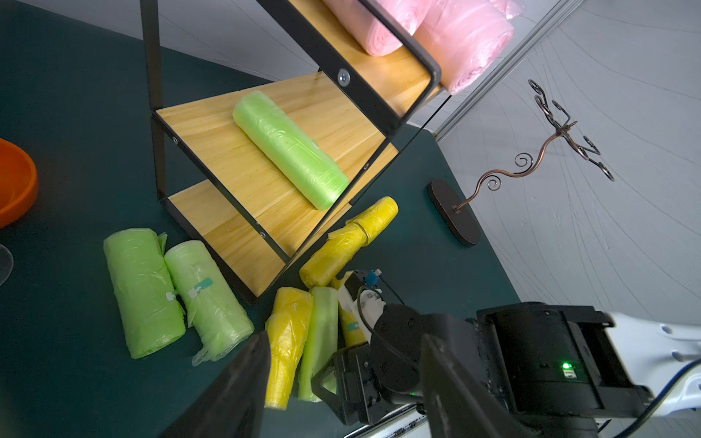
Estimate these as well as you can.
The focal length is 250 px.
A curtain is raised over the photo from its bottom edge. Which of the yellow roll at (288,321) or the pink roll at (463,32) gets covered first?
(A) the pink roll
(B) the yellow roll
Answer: B
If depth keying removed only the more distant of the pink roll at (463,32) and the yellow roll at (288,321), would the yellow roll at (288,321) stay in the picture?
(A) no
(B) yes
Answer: A
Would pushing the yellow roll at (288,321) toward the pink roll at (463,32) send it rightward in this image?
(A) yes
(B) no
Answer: A
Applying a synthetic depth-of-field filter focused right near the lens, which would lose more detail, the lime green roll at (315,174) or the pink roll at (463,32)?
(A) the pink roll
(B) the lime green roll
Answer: B
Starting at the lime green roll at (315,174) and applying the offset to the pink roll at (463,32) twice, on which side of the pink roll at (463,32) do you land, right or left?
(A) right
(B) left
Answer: A
